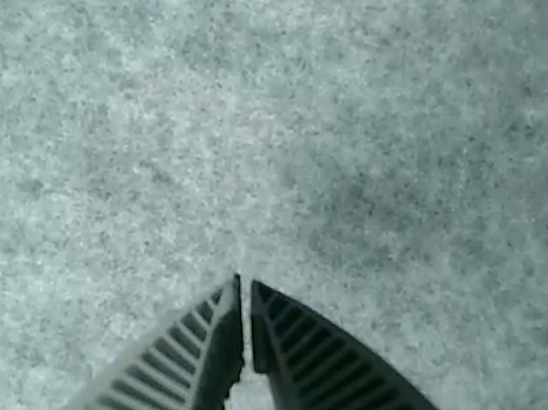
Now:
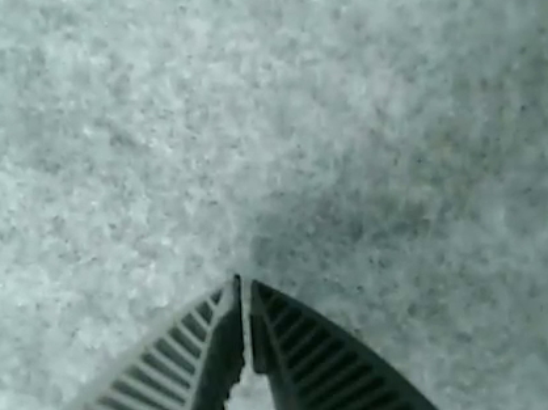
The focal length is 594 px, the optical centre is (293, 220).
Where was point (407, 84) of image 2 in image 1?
[383, 155]
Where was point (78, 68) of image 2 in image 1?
[133, 121]
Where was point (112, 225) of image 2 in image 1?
[146, 243]
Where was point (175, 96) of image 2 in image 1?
[206, 148]
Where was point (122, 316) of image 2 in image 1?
[148, 314]
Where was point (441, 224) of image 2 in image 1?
[401, 262]
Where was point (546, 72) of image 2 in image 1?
[486, 156]
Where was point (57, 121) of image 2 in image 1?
[111, 159]
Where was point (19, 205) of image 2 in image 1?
[74, 220]
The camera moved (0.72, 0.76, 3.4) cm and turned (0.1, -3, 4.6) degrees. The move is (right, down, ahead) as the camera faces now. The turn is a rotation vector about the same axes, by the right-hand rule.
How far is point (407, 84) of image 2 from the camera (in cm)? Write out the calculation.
Same point in image 1: (383, 155)
Lens distortion: small
Corrected for the turn = (383, 155) rotated by (-0.1, 3, -4.6) degrees = (410, 147)
Shift in y = 147 - 84 = 63 px
Pixels from centre = 147 - 220 = -73 px
Depth = (focal length * move down - pixels from centre * move ahead) / shift = (594 * 0.76 - (-73) * 3.4) / 63 = (451.44 - (-248.2)) / 63 = 699.64 / 63 = 11.1 cm
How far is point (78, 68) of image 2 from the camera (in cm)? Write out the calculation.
Same point in image 1: (133, 121)
Lens distortion: small
Corrected for the turn = (133, 121) rotated by (-0.1, 3, -4.6) degrees = (159, 135)
Shift in x = 159 - 78 = 81 px
Pixels from centre = 159 - 293 = -134 px
Depth = (focal length * move right - pixels from centre * move ahead) / shift = (594 * 0.72 - (-134) * 3.4) / 81 = (427.68 - (-455.6)) / 81 = 883.28 / 81 = 10.9 cm
